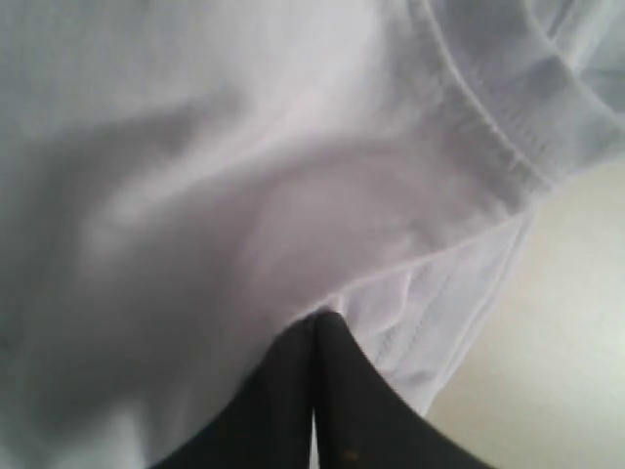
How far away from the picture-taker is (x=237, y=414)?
7.4 cm

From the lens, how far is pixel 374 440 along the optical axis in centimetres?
6.7

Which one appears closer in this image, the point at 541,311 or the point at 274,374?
the point at 274,374

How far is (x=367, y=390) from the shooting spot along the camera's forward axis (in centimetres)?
8.2

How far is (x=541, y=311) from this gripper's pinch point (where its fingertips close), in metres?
0.091

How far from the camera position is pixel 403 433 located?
0.226ft

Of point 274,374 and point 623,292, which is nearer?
point 274,374

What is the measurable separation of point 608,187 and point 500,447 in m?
0.100

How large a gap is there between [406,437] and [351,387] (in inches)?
0.64

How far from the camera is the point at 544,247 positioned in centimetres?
16.0

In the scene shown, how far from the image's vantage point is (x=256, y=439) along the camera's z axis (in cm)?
6.7

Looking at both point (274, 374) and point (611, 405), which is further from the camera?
point (611, 405)

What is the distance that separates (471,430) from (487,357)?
0.029m

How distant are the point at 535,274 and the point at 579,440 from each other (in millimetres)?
76

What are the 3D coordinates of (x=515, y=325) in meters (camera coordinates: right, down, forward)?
(0.070, 0.037, 0.167)

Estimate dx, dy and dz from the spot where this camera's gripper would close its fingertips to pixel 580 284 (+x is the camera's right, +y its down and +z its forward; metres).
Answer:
(0.091, -0.011, 0.047)

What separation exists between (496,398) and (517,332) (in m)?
0.026

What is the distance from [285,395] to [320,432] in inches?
0.97

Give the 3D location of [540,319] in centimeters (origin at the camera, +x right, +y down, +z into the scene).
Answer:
(8.0, 3.5, 16.8)

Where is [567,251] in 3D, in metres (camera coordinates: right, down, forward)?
(0.086, 0.011, 0.162)

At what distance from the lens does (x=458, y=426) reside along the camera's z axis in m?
0.173

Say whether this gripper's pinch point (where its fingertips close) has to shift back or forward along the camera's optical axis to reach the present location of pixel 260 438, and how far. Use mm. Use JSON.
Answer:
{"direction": "back", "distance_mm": 53}

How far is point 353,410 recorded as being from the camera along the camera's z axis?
7.5 centimetres

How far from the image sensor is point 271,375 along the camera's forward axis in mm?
86
